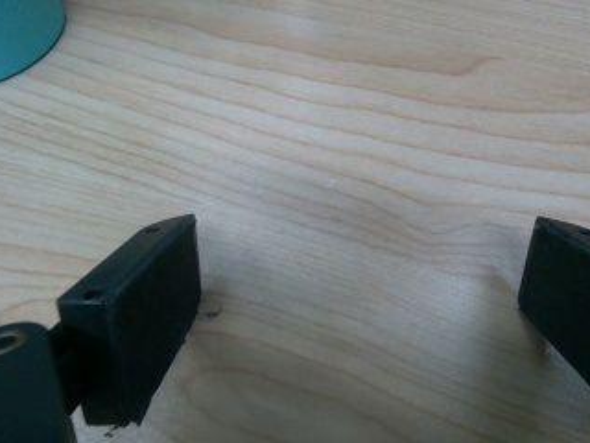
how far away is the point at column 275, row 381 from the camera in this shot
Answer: 0.095 m.
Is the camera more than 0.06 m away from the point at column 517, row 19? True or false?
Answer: True.
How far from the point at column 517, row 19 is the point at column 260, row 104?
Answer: 0.104 m.
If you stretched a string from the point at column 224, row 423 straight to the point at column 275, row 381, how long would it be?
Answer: 0.015 m.
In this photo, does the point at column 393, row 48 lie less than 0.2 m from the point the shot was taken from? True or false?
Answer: True.
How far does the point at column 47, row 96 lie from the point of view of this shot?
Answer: 0.141 m.
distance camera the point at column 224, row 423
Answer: 0.092 m.
